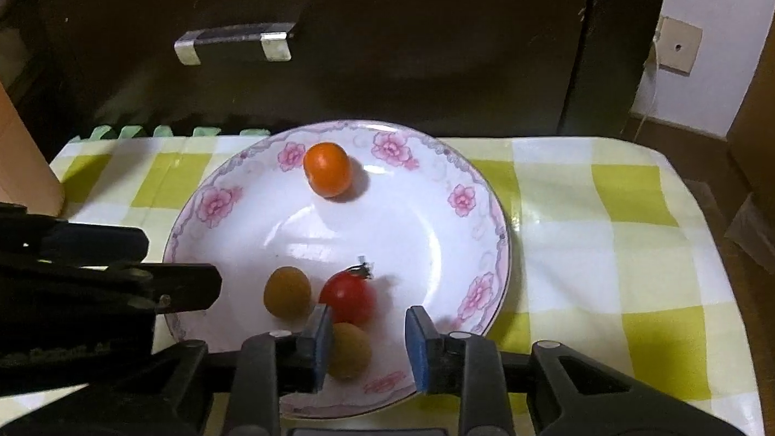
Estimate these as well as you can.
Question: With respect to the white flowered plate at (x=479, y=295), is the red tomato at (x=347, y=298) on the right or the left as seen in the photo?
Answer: Left

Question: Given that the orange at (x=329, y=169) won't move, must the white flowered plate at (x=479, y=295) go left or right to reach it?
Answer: Left

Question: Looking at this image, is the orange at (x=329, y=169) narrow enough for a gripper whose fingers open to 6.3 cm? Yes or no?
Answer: Yes

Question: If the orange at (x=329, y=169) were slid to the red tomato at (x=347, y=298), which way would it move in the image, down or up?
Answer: Down

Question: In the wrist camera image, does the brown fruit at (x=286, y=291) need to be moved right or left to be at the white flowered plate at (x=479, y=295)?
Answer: Right

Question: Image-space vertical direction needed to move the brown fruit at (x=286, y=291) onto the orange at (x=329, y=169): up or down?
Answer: Up

